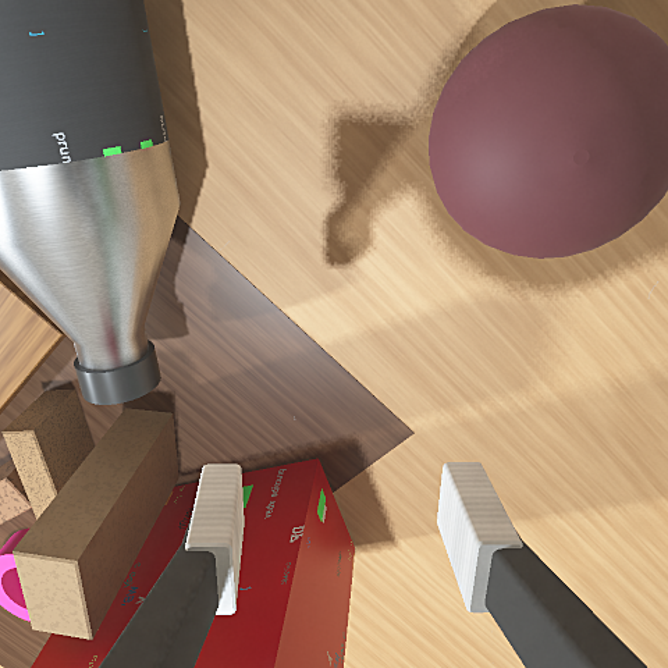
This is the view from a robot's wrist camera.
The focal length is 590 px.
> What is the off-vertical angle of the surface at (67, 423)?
about 0°
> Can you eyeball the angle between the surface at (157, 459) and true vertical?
about 0°
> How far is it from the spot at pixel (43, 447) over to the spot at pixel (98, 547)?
about 0.064 metres
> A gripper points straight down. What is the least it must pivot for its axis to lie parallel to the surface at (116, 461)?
about 0°
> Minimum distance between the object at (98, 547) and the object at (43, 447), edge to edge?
about 0.017 metres
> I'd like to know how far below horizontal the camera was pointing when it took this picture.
about 65°
